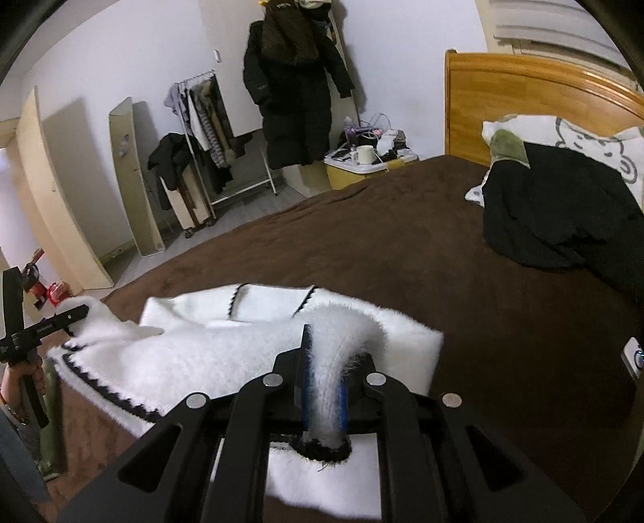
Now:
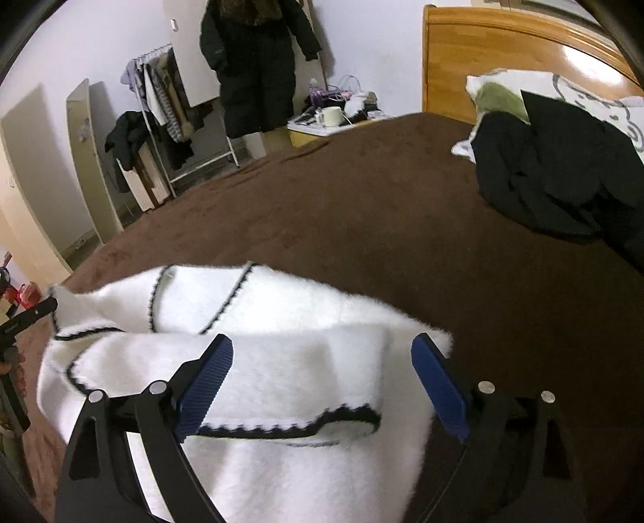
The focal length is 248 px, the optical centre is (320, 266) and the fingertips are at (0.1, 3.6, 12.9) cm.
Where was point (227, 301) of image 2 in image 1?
[296, 312]
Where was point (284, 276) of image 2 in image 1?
[339, 296]
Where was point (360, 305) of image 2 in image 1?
[388, 314]
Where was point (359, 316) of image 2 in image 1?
[389, 321]
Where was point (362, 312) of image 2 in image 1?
[389, 318]
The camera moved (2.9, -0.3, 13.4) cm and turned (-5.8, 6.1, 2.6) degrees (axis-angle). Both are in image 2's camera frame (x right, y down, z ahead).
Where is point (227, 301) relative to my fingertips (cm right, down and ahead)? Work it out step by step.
In image 1: (296, 312)
Lens distortion: too large to triangulate
Depth by eye: about 26.9 cm
Right of the camera: about -10.7 cm
Down from the camera: about 4.1 cm
From the fingertips = (right, down, depth) - fingertips = (-10.7, 4.1, 26.9) - (0.1, 3.6, 12.9) = (-10.8, 0.5, 14.0) cm
If I closed now, would that point be between the fingertips? no
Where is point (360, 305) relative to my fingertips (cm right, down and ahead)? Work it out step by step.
In image 1: (388, 314)
Lens distortion: too large to triangulate
Depth by eye: about 21.6 cm
Right of the camera = (x - centre x) * depth / focal length = (360 - 320) * 21.6 / 248 = 3.5 cm
Down from the camera = (y - centre y) * depth / focal length = (305 - 266) * 21.6 / 248 = 3.4 cm
From the fingertips = (right, down, depth) - fingertips = (3.5, 3.4, 21.6) - (0.1, 3.6, 12.9) = (3.4, -0.2, 8.7) cm
If I closed now, would that point be between the fingertips? no
